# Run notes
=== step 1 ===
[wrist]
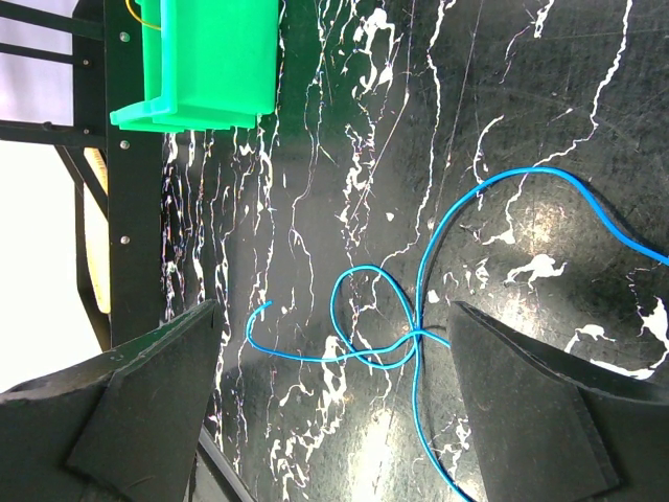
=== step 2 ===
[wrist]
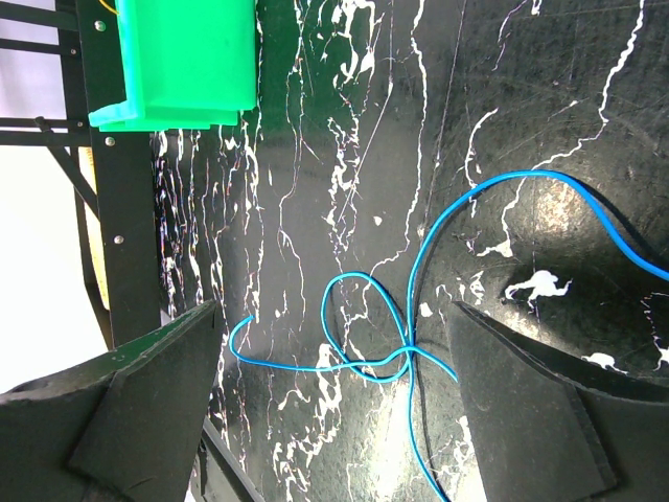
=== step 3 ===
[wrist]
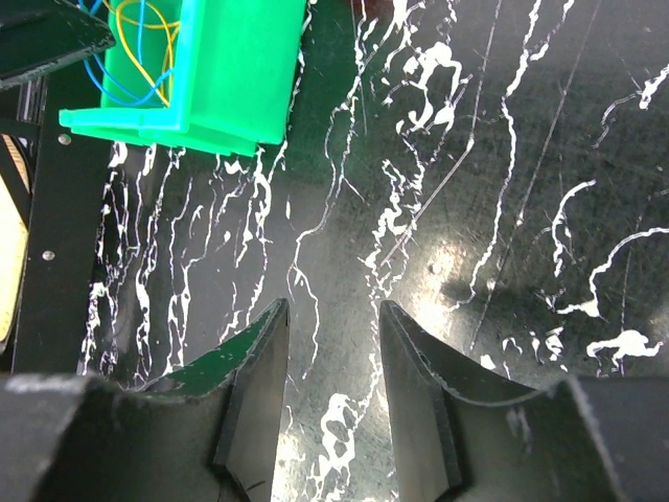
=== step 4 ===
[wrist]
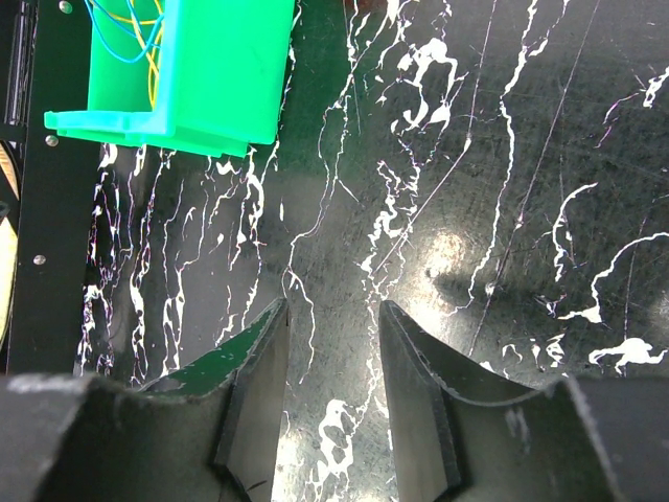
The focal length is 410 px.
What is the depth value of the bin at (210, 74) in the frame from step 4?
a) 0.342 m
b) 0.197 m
b
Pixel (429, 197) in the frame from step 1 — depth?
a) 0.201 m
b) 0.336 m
a
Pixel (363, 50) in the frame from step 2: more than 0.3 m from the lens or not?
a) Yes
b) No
b
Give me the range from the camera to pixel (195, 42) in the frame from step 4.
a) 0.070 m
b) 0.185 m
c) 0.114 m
b
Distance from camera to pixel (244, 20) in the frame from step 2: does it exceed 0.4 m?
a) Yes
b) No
b
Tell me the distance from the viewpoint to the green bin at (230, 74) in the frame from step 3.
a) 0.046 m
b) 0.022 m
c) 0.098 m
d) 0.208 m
d
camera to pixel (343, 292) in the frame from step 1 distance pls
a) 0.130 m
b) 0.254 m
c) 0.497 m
b
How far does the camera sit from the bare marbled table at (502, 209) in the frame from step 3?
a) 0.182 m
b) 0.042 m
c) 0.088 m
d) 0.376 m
a
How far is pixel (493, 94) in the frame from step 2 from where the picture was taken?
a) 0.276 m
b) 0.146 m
b
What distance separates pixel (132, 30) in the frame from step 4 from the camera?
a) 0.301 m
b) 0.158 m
a
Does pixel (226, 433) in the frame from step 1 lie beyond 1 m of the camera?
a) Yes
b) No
b
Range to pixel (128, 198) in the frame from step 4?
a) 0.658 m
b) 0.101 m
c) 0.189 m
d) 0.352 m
d
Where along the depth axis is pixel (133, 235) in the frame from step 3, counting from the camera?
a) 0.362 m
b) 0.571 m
a
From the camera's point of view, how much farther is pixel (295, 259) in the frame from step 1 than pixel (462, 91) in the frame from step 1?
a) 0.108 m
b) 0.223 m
a
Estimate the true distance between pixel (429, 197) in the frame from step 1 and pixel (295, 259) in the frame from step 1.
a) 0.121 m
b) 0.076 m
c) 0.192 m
a
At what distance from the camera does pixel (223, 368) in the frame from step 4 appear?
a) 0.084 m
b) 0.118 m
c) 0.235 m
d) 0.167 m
a
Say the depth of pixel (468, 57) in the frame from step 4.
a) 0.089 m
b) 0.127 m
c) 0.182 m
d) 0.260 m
c
